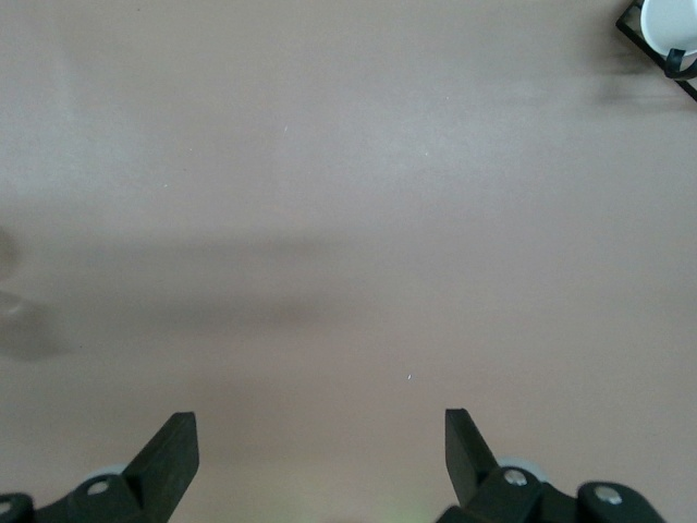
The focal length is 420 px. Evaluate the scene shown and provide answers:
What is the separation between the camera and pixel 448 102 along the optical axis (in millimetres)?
561

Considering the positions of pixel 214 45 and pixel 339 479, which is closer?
pixel 214 45

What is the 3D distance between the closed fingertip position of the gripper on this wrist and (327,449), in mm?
555

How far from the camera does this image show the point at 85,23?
55.2 centimetres

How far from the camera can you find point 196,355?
64.0 cm

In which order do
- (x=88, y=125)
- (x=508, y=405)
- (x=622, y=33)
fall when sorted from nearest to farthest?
(x=622, y=33) → (x=88, y=125) → (x=508, y=405)

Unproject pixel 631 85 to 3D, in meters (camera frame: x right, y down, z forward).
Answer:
(0.370, -0.235, 0.551)

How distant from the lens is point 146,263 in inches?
24.17

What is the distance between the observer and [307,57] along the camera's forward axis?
554 millimetres

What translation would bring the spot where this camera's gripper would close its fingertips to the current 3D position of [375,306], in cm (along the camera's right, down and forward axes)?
(4.6, 0.4, 45.4)

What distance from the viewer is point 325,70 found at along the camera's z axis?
21.92 inches

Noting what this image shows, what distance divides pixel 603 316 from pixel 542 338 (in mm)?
93

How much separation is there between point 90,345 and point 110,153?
11.55 inches

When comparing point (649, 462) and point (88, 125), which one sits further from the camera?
point (649, 462)

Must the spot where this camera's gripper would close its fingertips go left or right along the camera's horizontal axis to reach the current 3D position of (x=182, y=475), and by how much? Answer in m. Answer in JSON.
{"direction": "left", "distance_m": 0.044}

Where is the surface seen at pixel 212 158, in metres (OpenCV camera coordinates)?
(-0.192, -0.145, 0.583)

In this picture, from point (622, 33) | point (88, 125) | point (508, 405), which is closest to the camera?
point (622, 33)

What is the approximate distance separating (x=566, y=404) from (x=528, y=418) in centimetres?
6.1

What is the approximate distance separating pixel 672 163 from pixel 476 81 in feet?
0.959

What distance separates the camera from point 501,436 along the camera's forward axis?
653mm

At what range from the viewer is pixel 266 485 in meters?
0.681

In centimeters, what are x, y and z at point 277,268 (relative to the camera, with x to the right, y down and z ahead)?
(-10.7, 0.8, 61.1)

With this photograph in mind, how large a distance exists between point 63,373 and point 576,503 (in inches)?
29.71

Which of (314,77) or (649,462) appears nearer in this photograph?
(314,77)

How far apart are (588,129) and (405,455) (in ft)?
1.800

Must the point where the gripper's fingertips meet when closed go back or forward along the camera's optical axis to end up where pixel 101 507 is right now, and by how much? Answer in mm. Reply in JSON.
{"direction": "back", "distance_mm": 68}

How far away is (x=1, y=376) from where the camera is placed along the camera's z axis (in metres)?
0.654
